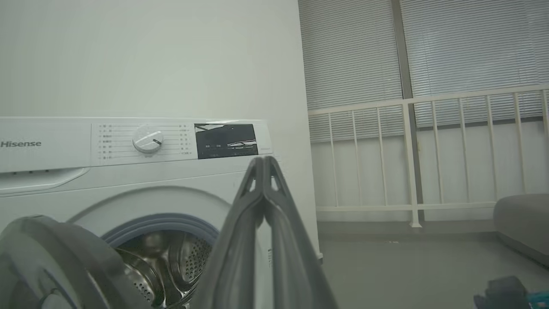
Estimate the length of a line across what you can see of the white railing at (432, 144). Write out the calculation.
True size ≈ 109.5 cm
Opposite edges: (427, 96), (439, 209)
Apparent size = √((439 − 427)² + (209 − 96)²) = 114 px
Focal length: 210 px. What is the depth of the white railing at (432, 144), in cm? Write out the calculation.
Distance from the camera = focal length × true size ÷ apparent size = 210 × 109.5 ÷ 114 = 201.7 cm
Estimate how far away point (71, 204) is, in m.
0.367
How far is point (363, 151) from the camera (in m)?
2.160
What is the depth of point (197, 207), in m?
0.485
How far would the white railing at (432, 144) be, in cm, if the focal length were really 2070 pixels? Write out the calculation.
Distance from the camera = focal length × true size ÷ apparent size = 2070 × 109.5 ÷ 114 = 1988.3 cm
